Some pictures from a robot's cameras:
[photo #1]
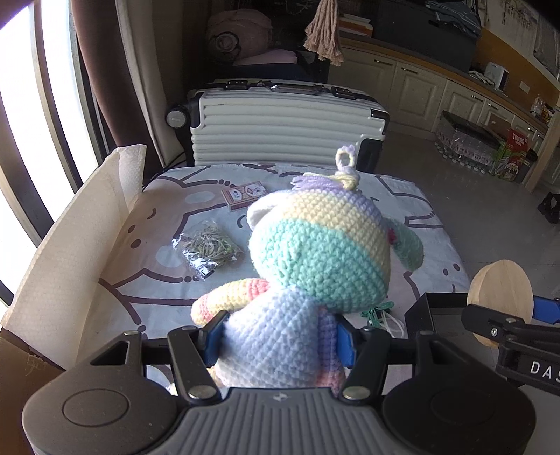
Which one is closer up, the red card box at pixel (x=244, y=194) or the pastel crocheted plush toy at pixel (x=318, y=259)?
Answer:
The pastel crocheted plush toy, it seems.
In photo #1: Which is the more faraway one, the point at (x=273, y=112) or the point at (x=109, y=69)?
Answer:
The point at (x=273, y=112) is farther.
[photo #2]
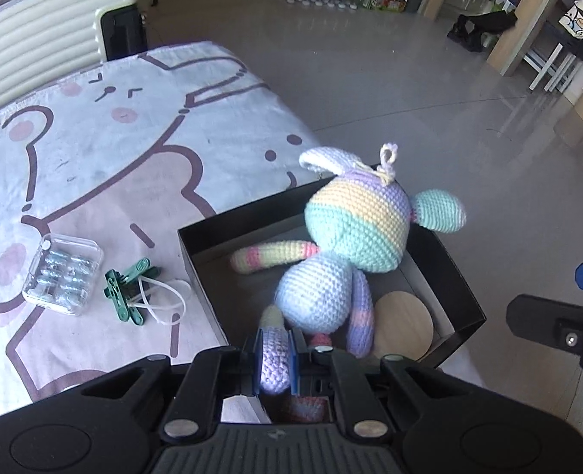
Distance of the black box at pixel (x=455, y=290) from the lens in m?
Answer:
Maybe 0.258 meters.
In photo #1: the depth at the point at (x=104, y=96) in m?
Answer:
Its depth is about 0.379 meters.
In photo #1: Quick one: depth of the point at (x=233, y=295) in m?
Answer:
0.140 meters from the camera.
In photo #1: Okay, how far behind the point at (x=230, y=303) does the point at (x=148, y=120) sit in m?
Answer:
Estimated 0.337 meters.
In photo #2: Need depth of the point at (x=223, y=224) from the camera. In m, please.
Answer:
Around 0.241 meters.
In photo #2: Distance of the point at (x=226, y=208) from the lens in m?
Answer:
I'd say 0.312 meters.
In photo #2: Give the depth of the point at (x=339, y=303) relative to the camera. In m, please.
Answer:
Estimated at 0.224 meters.
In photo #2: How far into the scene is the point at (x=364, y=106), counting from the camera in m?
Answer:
Roughly 0.746 meters.
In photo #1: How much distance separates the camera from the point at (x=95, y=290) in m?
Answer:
The point at (x=95, y=290) sits about 0.393 meters away.
